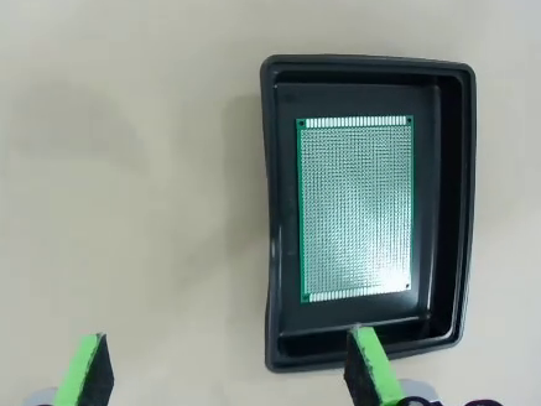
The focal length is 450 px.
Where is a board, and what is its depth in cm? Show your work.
Position in the image: (357, 209)
Edge pixels: (354, 116), (359, 296)
Size in the image = sqrt((359 - 354)**2 + (296 - 116)**2) = 180 px
Actual size ~ 12.1 cm
Distance = focal length * actual size / size in the image = 450 * 12.1 / 180 = 30.2 cm
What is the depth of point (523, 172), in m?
0.289
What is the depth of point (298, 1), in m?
0.259
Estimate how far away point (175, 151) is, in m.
0.270
